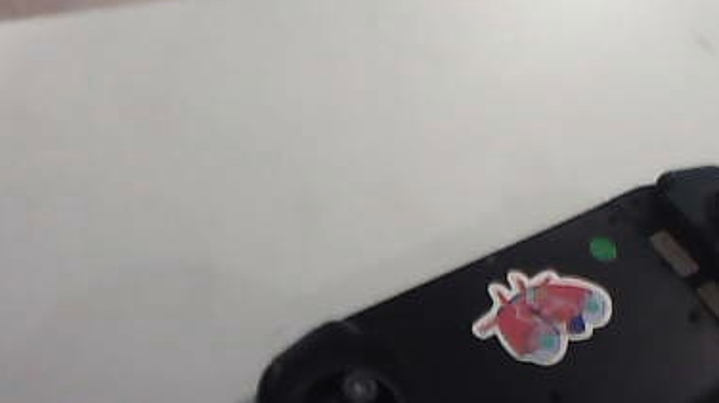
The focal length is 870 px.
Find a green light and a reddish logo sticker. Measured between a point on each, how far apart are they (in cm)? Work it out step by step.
Green light: pixel (601, 247), depth ≈ 31.8 cm
Reddish logo sticker: pixel (545, 310), depth ≈ 29.2 cm
Gap in the image plane ≈ 2.9 cm
Depth gap = 31.8 - 29.2 = 2.6 cm
Straight-line distance = √(gap in the image plane² + depth gap²) = √(2.9² + 2.6²) = 3.9 cm
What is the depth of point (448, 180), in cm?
36.0
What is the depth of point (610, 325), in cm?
29.6
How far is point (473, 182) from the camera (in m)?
0.363
